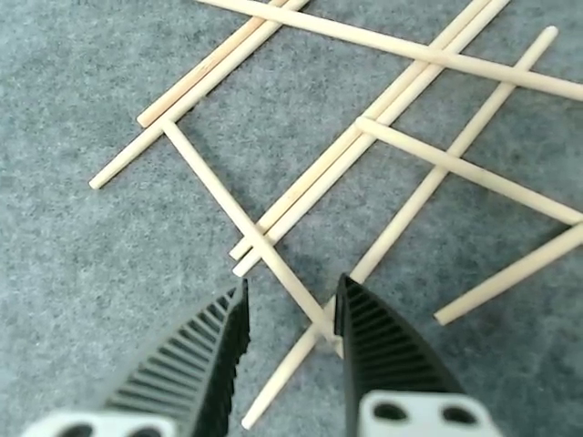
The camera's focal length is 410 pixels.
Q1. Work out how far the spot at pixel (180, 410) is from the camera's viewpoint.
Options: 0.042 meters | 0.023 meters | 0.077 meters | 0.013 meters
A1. 0.077 meters

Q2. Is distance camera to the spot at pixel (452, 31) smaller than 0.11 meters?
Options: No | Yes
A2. No

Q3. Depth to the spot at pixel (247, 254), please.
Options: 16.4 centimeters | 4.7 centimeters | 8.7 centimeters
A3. 16.4 centimeters

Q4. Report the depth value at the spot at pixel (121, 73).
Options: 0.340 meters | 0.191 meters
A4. 0.191 meters

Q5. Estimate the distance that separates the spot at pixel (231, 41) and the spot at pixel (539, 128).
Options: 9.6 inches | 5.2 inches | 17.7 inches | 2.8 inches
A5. 5.2 inches

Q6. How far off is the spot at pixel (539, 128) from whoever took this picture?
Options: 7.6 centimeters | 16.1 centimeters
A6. 16.1 centimeters

